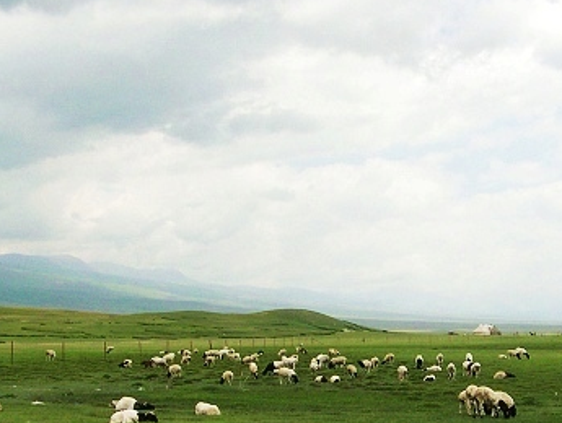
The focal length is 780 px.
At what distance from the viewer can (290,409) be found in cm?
3938

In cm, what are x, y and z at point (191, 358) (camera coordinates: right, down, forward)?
(-890, 1482, 7807)

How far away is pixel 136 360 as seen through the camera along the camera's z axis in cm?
7388

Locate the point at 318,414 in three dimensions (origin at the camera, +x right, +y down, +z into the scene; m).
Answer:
(1.81, 9.81, 37.08)

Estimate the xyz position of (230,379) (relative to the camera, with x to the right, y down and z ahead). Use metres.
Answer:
(-3.51, 11.81, 54.21)

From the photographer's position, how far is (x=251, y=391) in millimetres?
48806

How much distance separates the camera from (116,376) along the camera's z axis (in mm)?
58838

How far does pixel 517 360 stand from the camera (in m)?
76.9

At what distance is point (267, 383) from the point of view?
54.7 meters

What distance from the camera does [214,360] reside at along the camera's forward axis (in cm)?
7459

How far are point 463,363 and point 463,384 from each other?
2083 cm

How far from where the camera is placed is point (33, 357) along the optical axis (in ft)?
248

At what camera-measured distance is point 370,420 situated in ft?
113
